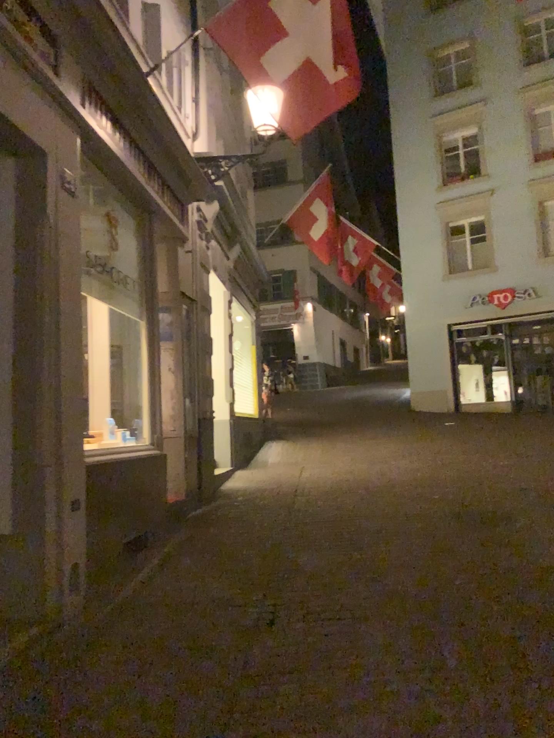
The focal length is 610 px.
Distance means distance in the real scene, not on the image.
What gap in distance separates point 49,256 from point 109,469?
5.54 ft

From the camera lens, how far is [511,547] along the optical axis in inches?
192

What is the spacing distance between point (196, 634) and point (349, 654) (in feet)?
3.08

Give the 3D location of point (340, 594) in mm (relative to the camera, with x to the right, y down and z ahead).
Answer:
(439, 1579, 4160)

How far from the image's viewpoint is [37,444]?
3.90 m

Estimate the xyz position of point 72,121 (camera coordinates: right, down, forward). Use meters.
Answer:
(-1.43, -1.69, 4.31)

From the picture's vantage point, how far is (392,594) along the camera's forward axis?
161 inches

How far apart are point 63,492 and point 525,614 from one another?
2.94m

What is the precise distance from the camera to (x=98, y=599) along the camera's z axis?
414 centimetres

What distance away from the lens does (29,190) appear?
4066 mm

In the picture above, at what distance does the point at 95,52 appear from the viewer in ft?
14.7

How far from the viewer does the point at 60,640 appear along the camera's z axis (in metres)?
3.53

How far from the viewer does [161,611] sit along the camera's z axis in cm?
399

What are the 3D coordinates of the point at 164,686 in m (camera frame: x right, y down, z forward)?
(-0.56, 1.63, 3.07)

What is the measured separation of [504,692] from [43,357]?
321 centimetres

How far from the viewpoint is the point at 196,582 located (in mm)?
4484
